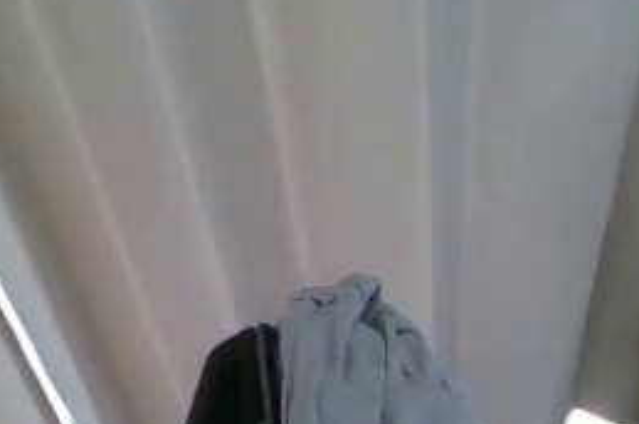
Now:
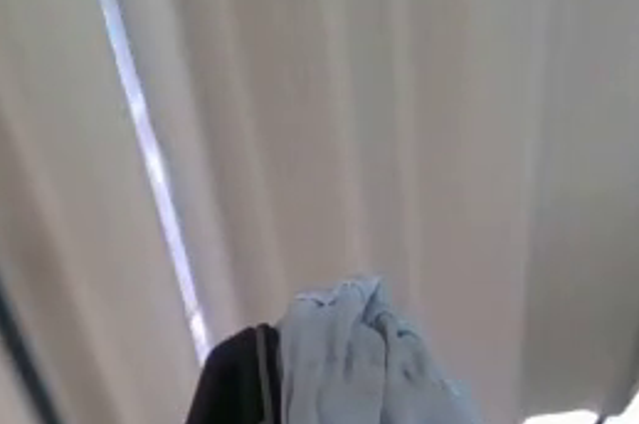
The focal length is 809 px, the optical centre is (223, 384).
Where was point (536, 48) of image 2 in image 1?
[423, 103]
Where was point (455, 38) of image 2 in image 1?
[328, 91]
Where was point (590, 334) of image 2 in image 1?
[520, 386]
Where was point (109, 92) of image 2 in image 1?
out of view
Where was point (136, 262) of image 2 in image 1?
out of view
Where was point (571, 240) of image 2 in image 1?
[490, 294]
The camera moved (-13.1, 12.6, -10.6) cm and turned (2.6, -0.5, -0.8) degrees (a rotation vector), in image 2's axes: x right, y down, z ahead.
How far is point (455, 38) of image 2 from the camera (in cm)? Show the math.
Same point in image 1: (328, 91)
Lens distortion: small
Without the rotation = (328, 91) rotated by (-2.6, 0.5, 0.8) degrees = (337, 133)
Disparity in x = 337 - 455 = -118 px
Pixels from centre = 337 - 223 = 114 px
Depth = (focal length * move right - pixels from centre * move ahead) / disparity = (809 * (-13.1) - 114 * (-10.6)) / (-118) = (-10597.9 - (-1208.4)) / (-118) = -9389.5 / (-118) = 79.6 cm
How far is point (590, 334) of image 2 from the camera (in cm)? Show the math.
Same point in image 1: (520, 386)
Lens distortion: small
Without the rotation = (520, 386) rotated by (-2.6, 0.5, 0.8) degrees = (528, 427)
Disparity in y = 427 - 334 = 93 px
Pixels from centre = 427 - 384 = 43 px
Depth = (focal length * move down - pixels from centre * move ahead) / disparity = (809 * 12.6 - 43 * (-10.6)) / 93 = (10193.4 - (-455.8)) / 93 = 10649.2 / 93 = 114.5 cm
